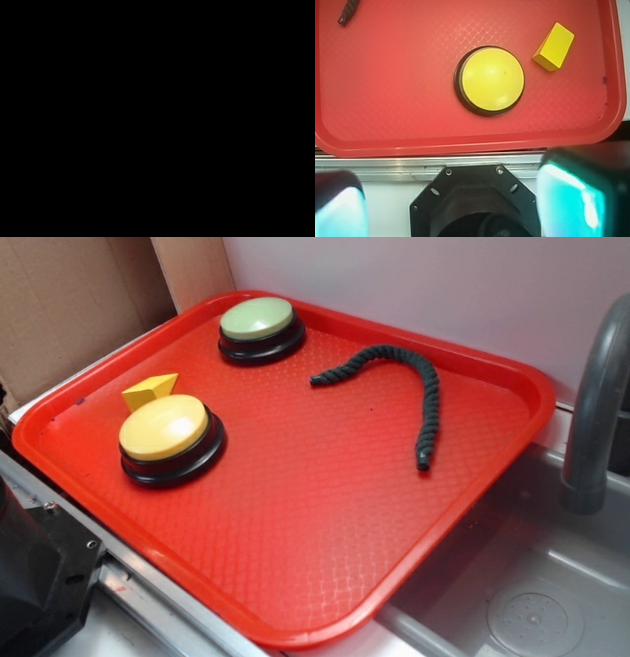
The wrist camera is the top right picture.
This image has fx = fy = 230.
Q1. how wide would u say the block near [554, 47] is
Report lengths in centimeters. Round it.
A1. 3 centimetres

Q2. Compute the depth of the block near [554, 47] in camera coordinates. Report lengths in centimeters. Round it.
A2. 28 centimetres

